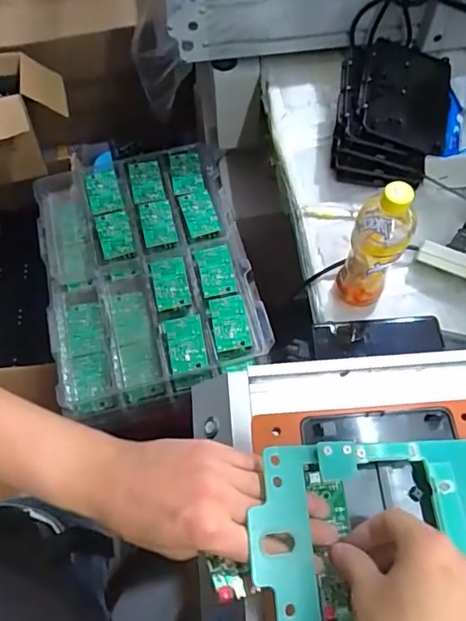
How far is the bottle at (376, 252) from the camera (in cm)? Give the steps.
Endpoints: (406, 183), (346, 302)
Actual size ~ 16.4 cm
Size in the image = sqrt((406 - 346)**2 + (302 - 183)**2) = 133 px
Focal length ~ 490 px
Depth = focal length * actual size / size in the image = 490 * 16.4 / 133 = 60.4 cm
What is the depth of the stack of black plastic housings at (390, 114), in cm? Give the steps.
Endpoints: (380, 39), (380, 187)
Actual size ~ 23.1 cm
Size in the image = 187 - 39 = 148 px
Depth = focal length * actual size / size in the image = 490 * 23.1 / 148 = 76.5 cm
